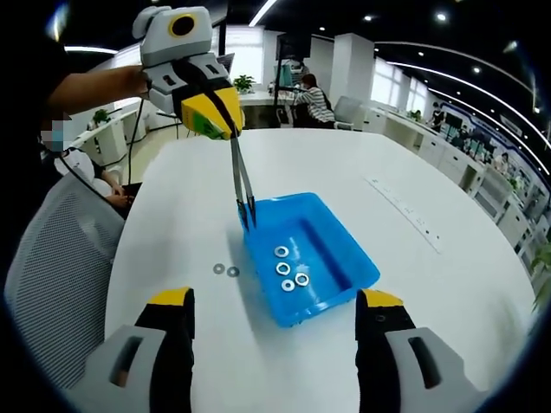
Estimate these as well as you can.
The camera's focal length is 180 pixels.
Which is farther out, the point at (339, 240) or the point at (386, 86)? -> the point at (386, 86)
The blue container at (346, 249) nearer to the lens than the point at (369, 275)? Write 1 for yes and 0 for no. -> 0
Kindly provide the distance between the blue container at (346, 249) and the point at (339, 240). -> roughly 1.7 cm
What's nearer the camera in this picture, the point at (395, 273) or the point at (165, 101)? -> the point at (165, 101)
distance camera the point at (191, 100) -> roughly 11.3 cm
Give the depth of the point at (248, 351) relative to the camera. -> roughly 14.6 cm
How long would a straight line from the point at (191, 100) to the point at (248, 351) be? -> roughly 23.7 cm
